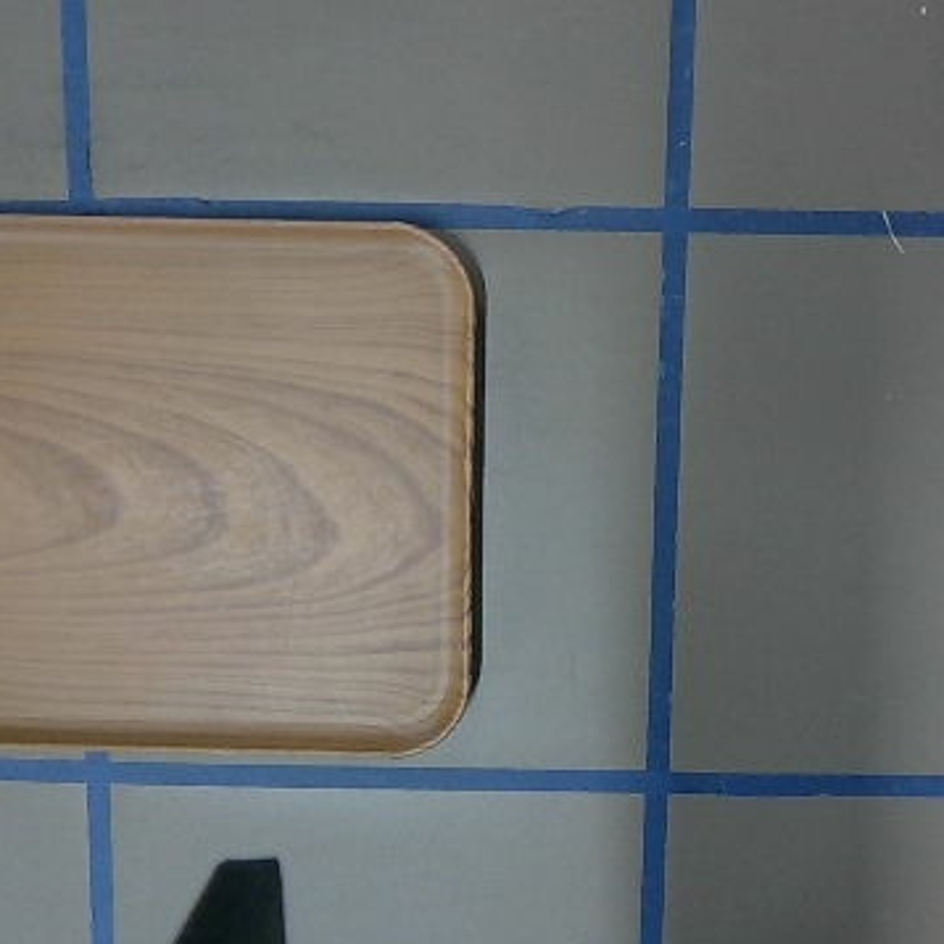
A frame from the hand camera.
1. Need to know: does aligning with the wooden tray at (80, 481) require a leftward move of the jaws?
yes
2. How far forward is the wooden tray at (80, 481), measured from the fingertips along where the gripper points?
355 mm
